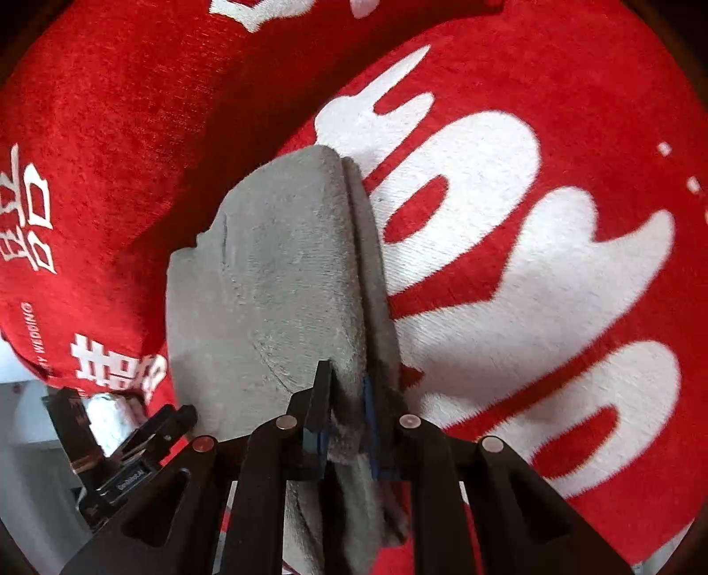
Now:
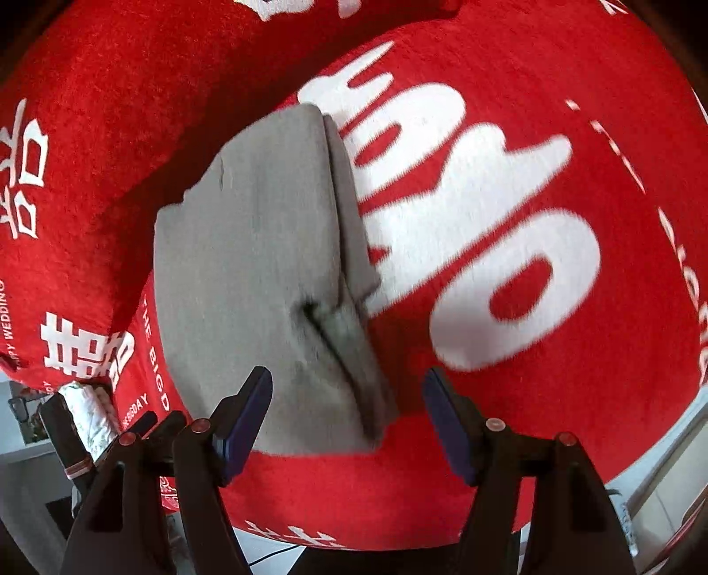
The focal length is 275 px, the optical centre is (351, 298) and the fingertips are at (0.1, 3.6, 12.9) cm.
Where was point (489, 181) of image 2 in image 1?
[569, 283]
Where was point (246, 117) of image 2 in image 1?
[251, 158]
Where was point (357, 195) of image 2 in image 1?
[387, 285]
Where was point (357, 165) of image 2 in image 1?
[388, 240]
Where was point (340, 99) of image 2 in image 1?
[365, 133]
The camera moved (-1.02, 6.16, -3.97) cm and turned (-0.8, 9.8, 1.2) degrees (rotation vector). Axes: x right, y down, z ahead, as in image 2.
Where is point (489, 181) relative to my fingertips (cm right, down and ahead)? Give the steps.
Same point in image 1: (569, 283)
Lens distortion: too large to triangulate
Depth ≈ 13.7 cm
Right of the camera ≈ 8.2 cm
Down from the camera ≈ -6.9 cm
From the fingertips = (right, down, depth) − fingertips = (8.2, -6.9, 13.7) − (0.1, 3.6, 12.9) = (8.1, -10.5, 0.8) cm
If I closed now, would that point be between the fingertips? no
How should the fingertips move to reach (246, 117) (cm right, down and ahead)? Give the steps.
Same point in image 1: (251, 158)
Lens distortion: too large to triangulate
Depth ≈ 22.4 cm
Right of the camera ≈ -10.8 cm
Down from the camera ≈ -18.7 cm
From the fingertips = (right, down, depth) − fingertips = (-10.8, -18.7, 22.4) − (0.1, 3.6, 12.9) = (-10.9, -22.3, 9.5) cm
If I closed now, would that point be between the fingertips? no
